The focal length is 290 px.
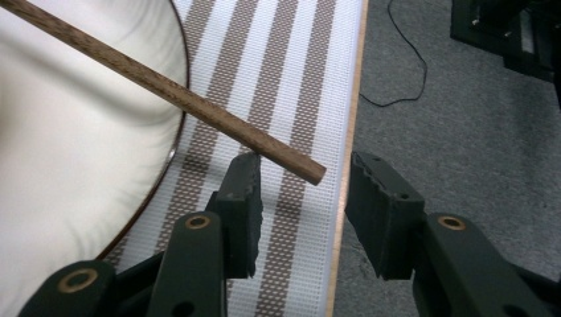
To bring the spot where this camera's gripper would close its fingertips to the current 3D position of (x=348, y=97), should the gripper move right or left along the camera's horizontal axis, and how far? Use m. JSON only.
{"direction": "right", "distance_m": 0.029}

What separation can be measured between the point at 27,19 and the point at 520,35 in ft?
5.051

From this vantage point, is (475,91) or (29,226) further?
(475,91)

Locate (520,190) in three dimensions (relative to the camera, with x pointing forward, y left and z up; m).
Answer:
(0.930, -0.786, -0.108)

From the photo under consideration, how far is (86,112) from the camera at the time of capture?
0.121 metres

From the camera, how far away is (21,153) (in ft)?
0.367

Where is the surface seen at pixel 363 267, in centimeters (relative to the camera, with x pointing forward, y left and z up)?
(77.2, -22.5, -29.7)

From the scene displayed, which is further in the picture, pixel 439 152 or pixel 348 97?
pixel 439 152

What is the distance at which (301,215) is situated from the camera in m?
0.131

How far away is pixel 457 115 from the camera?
0.981 m

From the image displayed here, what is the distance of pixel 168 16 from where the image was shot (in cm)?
11.8

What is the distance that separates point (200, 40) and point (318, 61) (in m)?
0.064

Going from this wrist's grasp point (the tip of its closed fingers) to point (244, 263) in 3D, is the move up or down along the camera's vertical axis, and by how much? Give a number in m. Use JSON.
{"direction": "down", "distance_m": 0.021}

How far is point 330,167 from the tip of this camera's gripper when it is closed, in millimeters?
33

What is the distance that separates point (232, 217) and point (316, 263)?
0.068 metres

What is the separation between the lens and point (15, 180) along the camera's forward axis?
0.357 feet

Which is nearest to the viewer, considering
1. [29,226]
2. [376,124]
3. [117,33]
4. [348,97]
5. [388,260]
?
[388,260]

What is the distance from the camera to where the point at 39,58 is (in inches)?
4.91

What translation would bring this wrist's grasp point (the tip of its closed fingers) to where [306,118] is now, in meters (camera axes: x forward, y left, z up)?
(0.035, -0.005, 0.027)

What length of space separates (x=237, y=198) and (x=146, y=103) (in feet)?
0.254

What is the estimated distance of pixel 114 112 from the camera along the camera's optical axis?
0.122 m

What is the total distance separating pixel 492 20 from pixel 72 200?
1.455 m

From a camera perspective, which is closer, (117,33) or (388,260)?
(388,260)

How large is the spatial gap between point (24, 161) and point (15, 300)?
52mm

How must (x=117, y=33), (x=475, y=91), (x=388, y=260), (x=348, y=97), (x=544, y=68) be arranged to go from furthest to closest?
(x=544, y=68)
(x=475, y=91)
(x=348, y=97)
(x=117, y=33)
(x=388, y=260)

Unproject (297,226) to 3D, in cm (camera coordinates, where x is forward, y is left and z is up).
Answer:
(12.9, -0.8, -3.1)

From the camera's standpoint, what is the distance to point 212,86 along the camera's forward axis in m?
0.144
